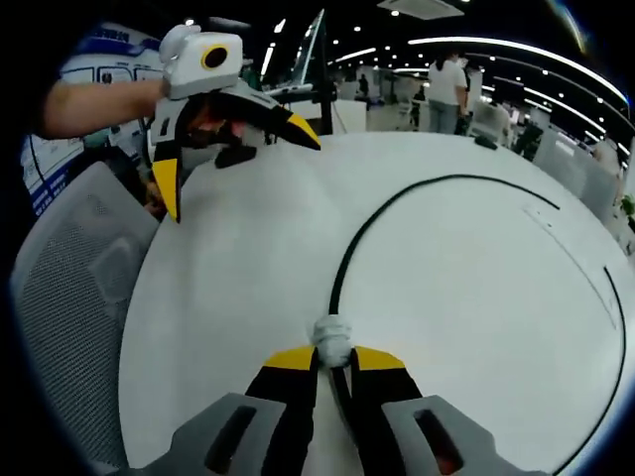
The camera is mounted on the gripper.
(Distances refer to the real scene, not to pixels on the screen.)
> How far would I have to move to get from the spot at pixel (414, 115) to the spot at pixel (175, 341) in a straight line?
Roughly 4830 mm.
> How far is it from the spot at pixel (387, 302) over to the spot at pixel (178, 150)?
Roughly 195 mm.
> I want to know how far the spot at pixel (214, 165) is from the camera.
Roughly 408 mm.
